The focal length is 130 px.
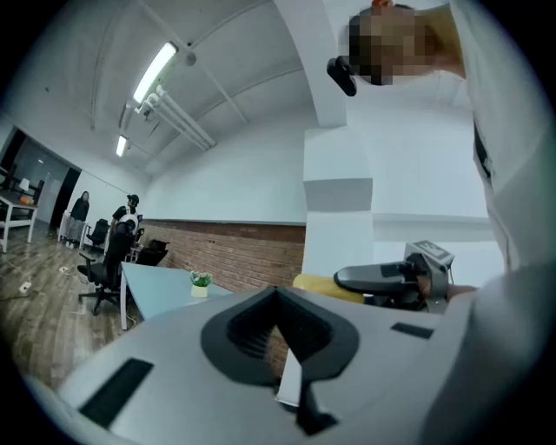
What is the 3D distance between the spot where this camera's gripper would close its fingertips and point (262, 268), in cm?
103.9

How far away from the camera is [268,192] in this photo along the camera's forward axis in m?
1.137

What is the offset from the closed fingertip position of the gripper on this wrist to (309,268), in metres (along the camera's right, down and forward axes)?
(0.189, 0.230, 0.647)

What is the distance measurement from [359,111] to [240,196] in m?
1.692

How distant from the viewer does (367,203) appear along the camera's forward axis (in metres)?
0.704

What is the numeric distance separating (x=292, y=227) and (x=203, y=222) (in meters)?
1.214

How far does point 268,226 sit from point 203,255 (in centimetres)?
90.2

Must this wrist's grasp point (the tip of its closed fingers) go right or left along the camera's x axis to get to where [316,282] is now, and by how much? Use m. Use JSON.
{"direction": "right", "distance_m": 0.037}

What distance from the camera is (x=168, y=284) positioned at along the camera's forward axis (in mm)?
816

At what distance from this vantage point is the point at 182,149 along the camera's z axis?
238.1cm

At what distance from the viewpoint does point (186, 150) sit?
2.443 metres

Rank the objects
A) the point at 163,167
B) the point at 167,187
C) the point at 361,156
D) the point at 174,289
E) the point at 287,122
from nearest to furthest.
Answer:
1. the point at 361,156
2. the point at 174,289
3. the point at 287,122
4. the point at 167,187
5. the point at 163,167

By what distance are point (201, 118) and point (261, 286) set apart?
8.752ft

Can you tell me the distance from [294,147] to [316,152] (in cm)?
47.7

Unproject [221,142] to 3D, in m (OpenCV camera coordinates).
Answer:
(-0.912, -1.298, 1.877)

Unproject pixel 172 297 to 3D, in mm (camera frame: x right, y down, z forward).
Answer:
(-675, 492, 637)

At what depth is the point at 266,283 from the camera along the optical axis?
1023 millimetres

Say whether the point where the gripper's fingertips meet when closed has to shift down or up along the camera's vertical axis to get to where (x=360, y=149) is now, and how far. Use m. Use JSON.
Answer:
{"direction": "up", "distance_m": 0.514}

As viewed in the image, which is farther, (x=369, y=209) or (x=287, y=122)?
(x=287, y=122)

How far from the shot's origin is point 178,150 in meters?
2.434

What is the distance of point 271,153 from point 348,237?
1115 millimetres

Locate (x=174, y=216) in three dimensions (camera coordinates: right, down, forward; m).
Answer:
(-1.632, -0.073, 1.760)

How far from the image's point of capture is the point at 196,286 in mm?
802

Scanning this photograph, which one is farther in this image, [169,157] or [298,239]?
[169,157]

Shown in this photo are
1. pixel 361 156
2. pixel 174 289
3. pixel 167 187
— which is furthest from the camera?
pixel 167 187

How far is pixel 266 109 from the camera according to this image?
1579 millimetres
